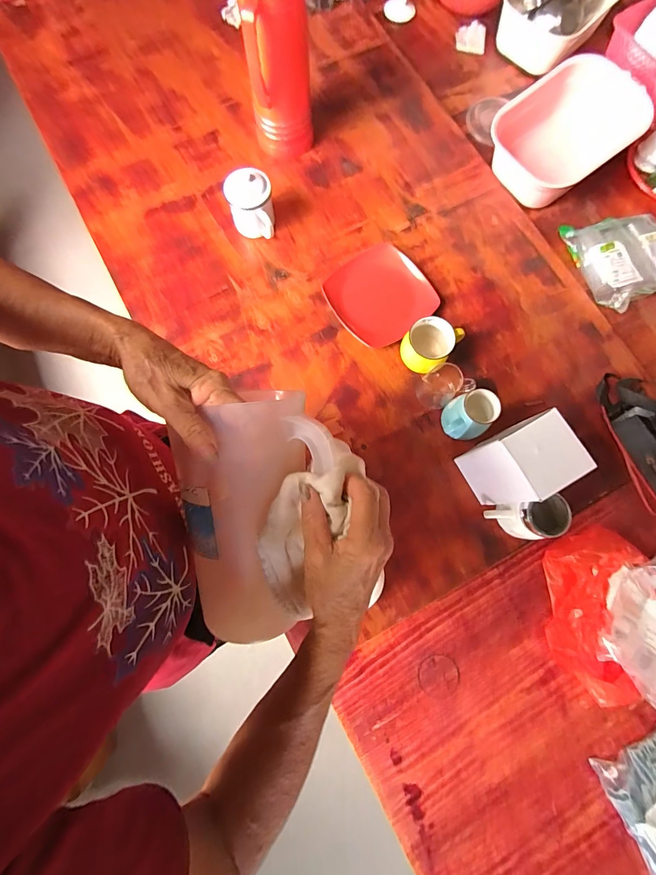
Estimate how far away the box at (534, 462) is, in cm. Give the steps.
Edge pixels: (475, 496), (579, 439)
Real span ≈ 20.3 cm
Span in pixels = √((579 − 475)² + (496 − 439)²) = 119 px
Focal length ≈ 370 px
Distance = focal length × real span / span in pixels = 370 × 20.3 / 119 = 63.1 cm
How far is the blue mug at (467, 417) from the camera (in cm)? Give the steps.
Edge pixels: (441, 414), (500, 414)
Real span ≈ 11.3 cm
Span in pixels = 500 − 441 = 59 px
Distance = focal length × real span / span in pixels = 370 × 11.3 / 59 = 70.9 cm
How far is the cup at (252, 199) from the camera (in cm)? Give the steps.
Edge pixels: (245, 167), (252, 239)
Real span ≈ 15.5 cm
Span in pixels = √((252 − 245)² + (239 − 167)²) = 72 px
Distance = focal length × real span / span in pixels = 370 × 15.5 / 72 = 79.7 cm
